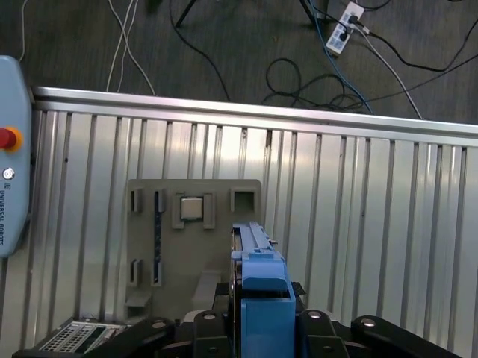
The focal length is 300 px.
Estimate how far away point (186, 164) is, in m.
0.47
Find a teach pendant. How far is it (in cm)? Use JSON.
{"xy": [11, 187], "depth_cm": 42.8}
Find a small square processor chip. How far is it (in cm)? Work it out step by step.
Location: (192, 209)
Opposite edges: (191, 197), (191, 219)
Span in the image = 219 - 197 = 22 px
Physical span: about 3.4 cm
Distance = focal length * physical span / span in the image = 300 * 3.4 / 22 = 46.4 cm
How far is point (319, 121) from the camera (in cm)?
48.0
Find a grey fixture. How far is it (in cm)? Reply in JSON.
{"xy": [195, 224], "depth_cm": 45.9}
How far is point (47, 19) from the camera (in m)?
1.32
